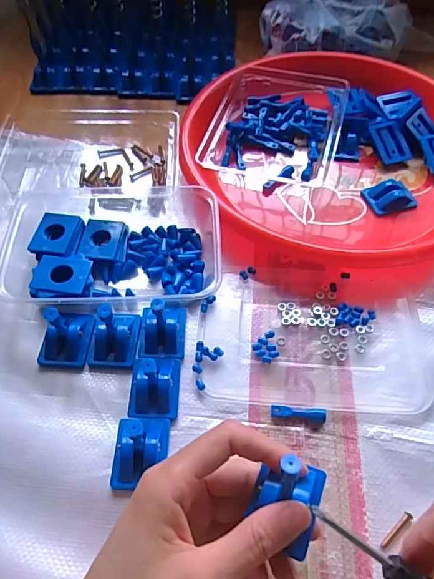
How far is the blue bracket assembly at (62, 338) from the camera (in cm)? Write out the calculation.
Edges: (54, 307), (46, 367)
Actual size ≈ 4.4 cm
Apparent size = √((54 - 46)² + (367 - 307)²) = 61 px
Focal length ≈ 430 px
Depth = focal length · actual size / apparent size = 430 · 4.4 / 61 = 31.0 cm
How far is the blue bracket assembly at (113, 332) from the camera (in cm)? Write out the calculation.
Edges: (107, 304), (96, 368)
Actual size ≈ 4.7 cm
Apparent size = √((107 - 96)² + (368 - 304)²) = 65 px
Depth = focal length · actual size / apparent size = 430 · 4.7 / 65 = 31.1 cm
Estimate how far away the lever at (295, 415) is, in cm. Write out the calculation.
Edges: (270, 411), (326, 417)
Actual size ≈ 3.8 cm
Apparent size = √((326 - 270)² + (417 - 411)²) = 56 px
Depth = focal length · actual size / apparent size = 430 · 3.8 / 56 = 29.2 cm
